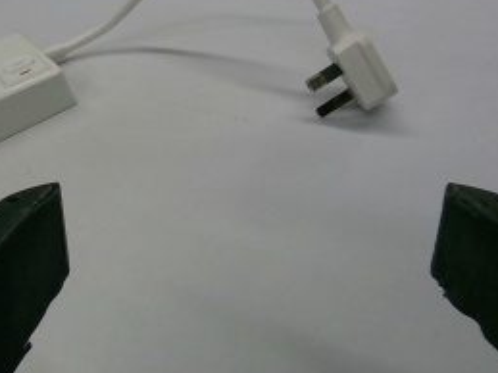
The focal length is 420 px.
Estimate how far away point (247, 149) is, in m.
0.21
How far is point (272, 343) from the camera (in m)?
0.14
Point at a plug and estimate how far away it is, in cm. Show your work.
Location: (356, 66)
Endpoints: (305, 82), (372, 45)
Size in pixels = √((372 - 305)² + (82 - 45)²) = 77 px
Real size ≈ 3.6 cm
Distance = focal length × real size / size in pixels = 420 × 3.6 / 77 = 19.6 cm
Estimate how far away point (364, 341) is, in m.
0.14
